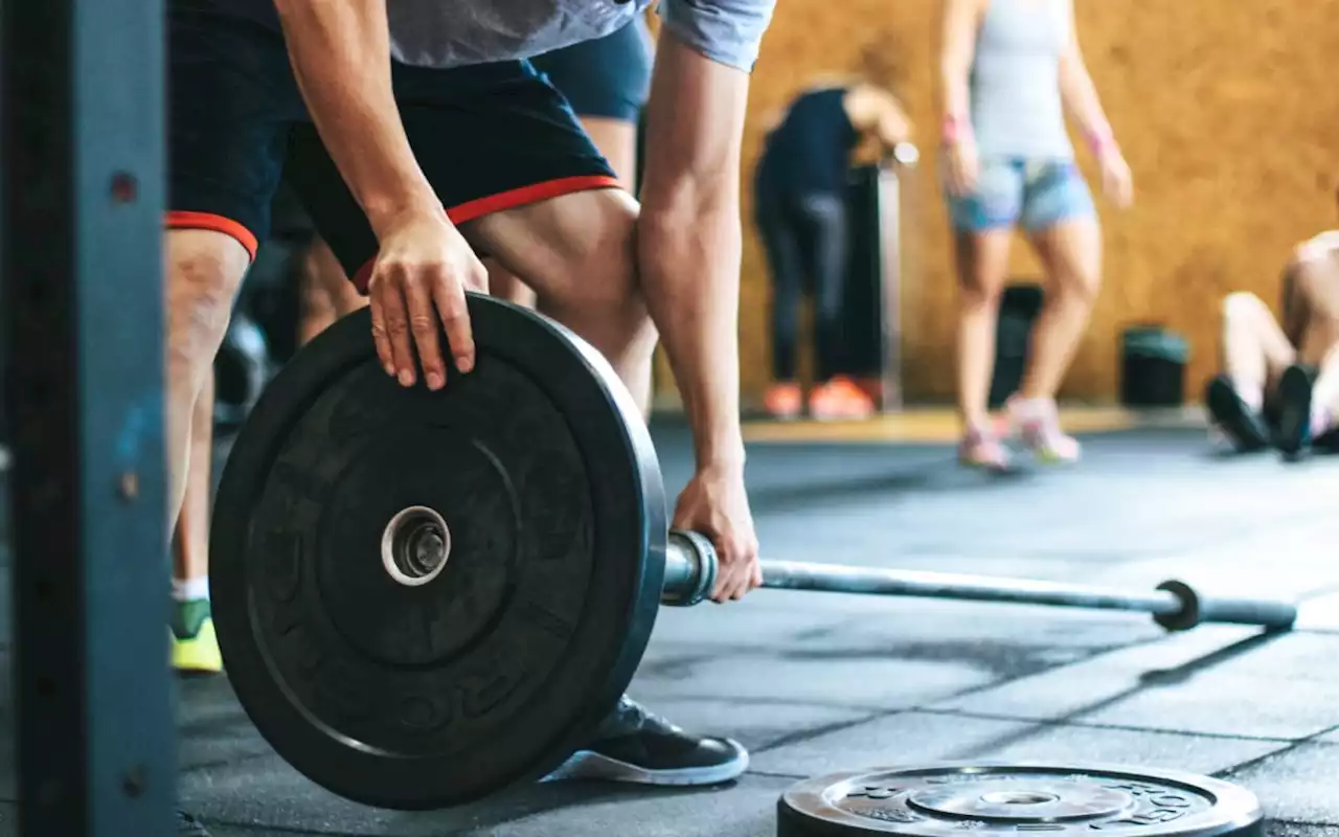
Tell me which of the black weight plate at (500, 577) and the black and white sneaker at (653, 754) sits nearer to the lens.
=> black weight plate
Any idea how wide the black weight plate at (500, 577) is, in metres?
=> 0.44
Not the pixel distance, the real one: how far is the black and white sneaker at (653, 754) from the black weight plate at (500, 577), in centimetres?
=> 53
